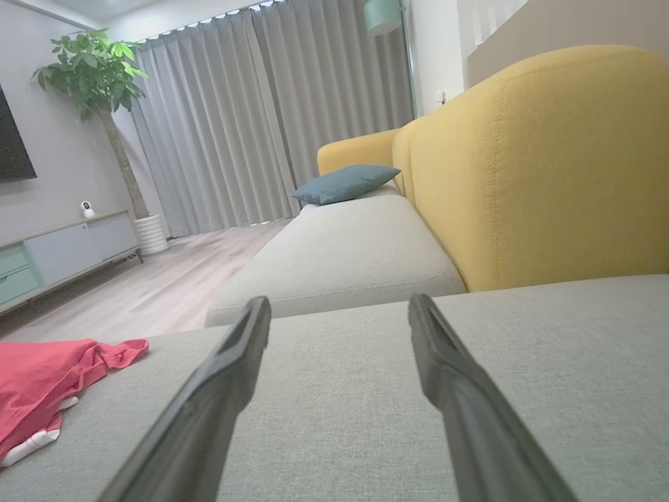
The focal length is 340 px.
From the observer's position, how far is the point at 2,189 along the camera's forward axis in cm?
236.6

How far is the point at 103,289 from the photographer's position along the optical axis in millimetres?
2470

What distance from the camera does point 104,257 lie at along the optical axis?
8.897 ft

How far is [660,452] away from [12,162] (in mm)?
3387

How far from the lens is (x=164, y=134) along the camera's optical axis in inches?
154.58

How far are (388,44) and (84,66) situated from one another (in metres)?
2.709

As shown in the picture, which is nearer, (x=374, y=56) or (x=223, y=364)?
(x=223, y=364)

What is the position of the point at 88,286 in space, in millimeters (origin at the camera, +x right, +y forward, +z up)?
(-1926, 2647, -275)

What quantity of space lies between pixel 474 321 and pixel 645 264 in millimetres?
386

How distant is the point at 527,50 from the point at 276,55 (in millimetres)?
3158

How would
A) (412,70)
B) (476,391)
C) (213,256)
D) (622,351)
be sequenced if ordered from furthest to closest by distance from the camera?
1. (412,70)
2. (213,256)
3. (622,351)
4. (476,391)

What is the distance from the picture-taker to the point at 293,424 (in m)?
0.280

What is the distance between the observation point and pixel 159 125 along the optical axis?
153.66 inches

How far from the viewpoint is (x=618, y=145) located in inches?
19.68

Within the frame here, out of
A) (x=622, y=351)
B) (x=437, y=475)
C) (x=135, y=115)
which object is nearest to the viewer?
(x=437, y=475)

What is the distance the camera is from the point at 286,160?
3.866 m

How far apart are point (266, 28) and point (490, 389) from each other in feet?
13.854

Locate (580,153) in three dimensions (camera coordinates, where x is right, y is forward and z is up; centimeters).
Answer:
(36.1, 50.8, 14.3)

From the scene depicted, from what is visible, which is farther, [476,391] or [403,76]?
[403,76]

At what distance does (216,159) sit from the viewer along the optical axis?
3943mm

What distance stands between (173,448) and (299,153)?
3951 millimetres

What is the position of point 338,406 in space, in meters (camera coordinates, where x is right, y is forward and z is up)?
(0.003, 0.289, -0.136)

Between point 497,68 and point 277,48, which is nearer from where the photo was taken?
point 497,68
